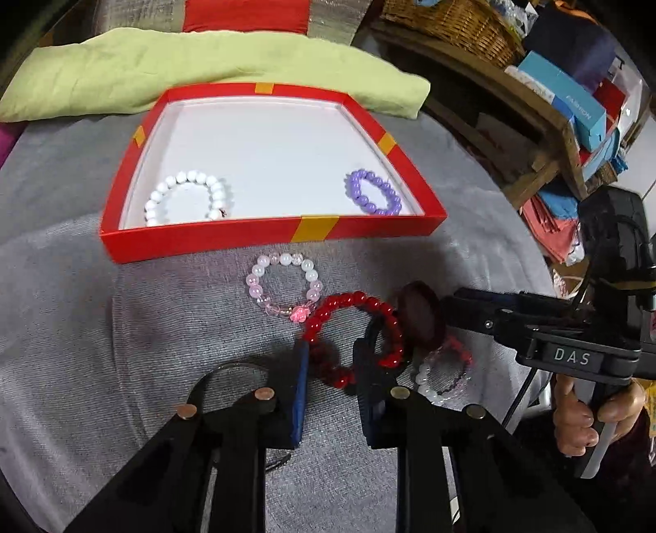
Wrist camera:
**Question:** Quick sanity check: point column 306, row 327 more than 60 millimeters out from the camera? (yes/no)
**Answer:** Yes

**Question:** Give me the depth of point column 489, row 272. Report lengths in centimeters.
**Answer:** 23.2 centimeters

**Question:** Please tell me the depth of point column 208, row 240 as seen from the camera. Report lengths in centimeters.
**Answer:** 13.5 centimeters

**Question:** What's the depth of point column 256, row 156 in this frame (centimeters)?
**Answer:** 20.1 centimeters

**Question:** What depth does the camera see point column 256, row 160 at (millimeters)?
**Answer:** 197 millimeters

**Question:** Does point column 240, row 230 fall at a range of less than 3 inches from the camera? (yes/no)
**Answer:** No

